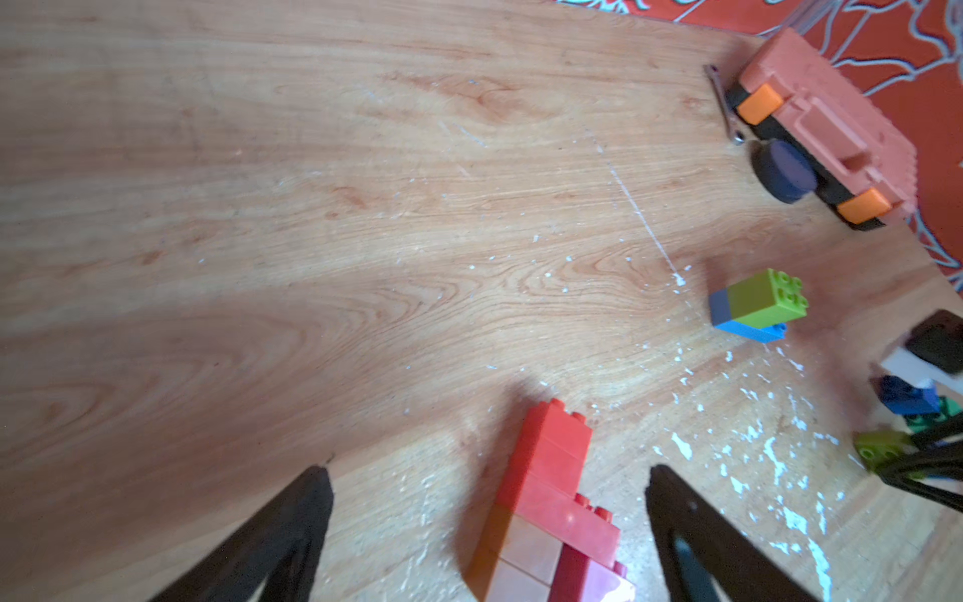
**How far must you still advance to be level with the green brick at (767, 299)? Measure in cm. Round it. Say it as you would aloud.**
eighteen centimetres

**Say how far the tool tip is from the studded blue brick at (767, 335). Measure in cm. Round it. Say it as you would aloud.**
thirty-three centimetres

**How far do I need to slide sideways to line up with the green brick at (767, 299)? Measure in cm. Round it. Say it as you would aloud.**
twenty-three centimetres to the right

